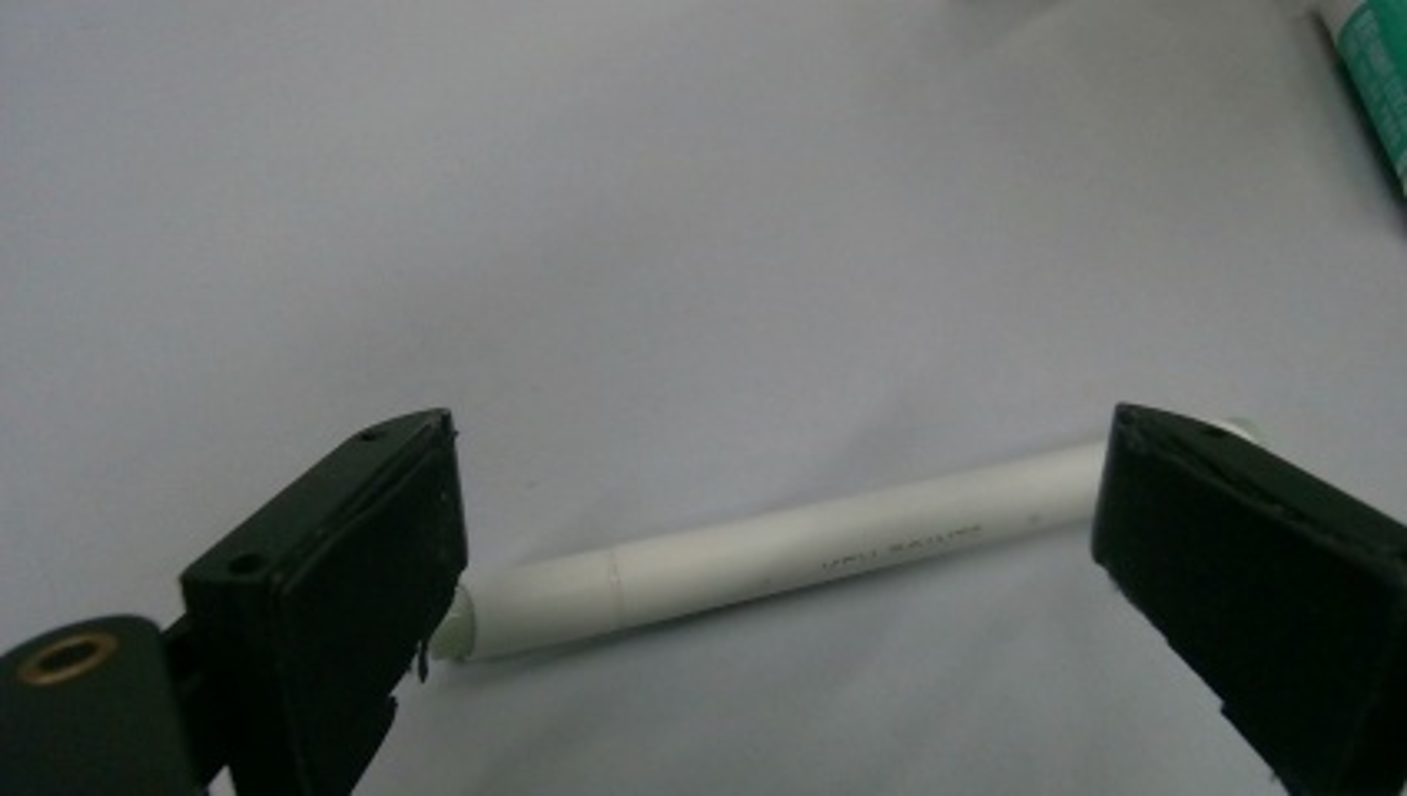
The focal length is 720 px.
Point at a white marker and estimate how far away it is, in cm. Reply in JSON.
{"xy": [798, 555], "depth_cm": 11.6}
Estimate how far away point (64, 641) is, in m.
0.059
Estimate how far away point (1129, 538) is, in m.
0.084
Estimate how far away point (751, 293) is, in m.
0.153
